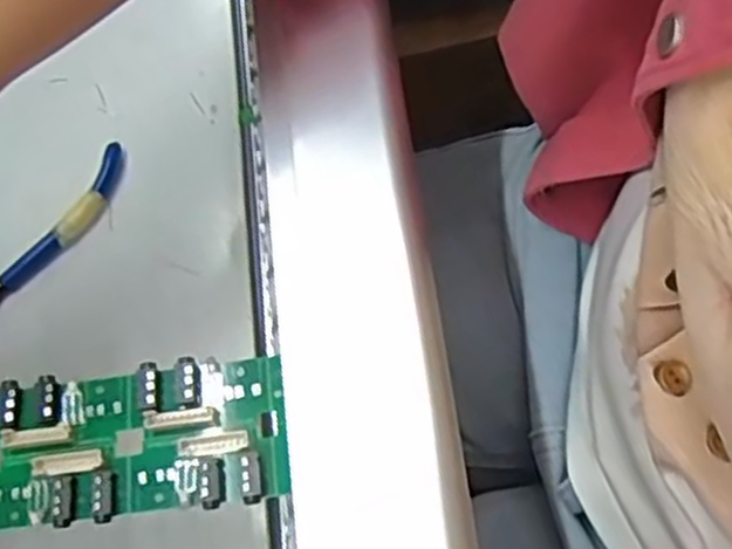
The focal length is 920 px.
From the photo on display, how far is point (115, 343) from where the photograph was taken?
0.424 metres

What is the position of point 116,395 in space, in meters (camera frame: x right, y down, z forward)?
(-0.076, 0.036, 0.284)

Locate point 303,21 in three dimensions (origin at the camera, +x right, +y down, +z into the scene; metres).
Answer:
(-0.022, -0.092, 0.325)

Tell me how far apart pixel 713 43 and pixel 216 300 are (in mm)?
271

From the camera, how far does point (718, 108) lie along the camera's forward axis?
252 mm

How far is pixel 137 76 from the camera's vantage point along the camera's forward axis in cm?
44.0

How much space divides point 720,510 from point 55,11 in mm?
248

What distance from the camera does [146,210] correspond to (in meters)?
0.432

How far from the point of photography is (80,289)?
1.376ft

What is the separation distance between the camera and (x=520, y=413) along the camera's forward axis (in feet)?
1.554

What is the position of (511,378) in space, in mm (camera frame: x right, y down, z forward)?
(74, 52, 471)

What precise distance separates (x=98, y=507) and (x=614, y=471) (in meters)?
0.188

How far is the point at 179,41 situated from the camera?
17.23 inches

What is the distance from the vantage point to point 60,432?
27.9 centimetres

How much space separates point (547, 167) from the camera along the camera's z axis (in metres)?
0.400
